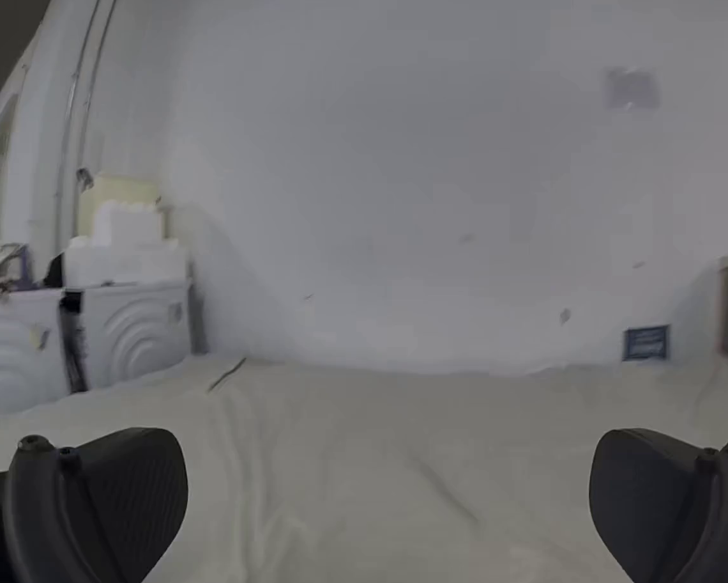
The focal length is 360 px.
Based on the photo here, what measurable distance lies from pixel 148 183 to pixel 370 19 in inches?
51.61

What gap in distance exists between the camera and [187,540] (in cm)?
42.0

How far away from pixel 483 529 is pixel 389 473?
0.217m

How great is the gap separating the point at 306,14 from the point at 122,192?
1.215m

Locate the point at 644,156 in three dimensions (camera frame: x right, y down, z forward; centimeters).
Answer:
(96.6, -44.5, 93.8)

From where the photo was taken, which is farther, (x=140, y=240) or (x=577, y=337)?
(x=140, y=240)

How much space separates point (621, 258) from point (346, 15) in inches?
59.83

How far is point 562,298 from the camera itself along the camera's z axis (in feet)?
3.650

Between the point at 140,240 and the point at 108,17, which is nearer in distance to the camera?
the point at 140,240

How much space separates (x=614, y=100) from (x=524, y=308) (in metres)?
0.824

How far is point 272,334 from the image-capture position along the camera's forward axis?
1573 millimetres

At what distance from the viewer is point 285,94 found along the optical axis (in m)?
1.463

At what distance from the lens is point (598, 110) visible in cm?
98.3

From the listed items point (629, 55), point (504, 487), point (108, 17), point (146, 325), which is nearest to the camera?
point (504, 487)

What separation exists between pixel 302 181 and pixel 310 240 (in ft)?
0.834

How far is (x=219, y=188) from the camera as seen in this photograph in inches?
64.53

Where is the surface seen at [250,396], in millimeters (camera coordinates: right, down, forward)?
(-337, 314, 1020)

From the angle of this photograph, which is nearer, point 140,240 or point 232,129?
point 140,240

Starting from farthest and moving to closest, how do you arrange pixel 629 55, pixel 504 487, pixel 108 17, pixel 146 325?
pixel 108 17 → pixel 146 325 → pixel 629 55 → pixel 504 487

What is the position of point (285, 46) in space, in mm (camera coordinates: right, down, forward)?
(-394, -1152, 1446)

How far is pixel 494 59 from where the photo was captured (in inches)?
43.36

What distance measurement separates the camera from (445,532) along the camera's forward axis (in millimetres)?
444

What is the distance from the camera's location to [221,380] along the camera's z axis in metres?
1.167
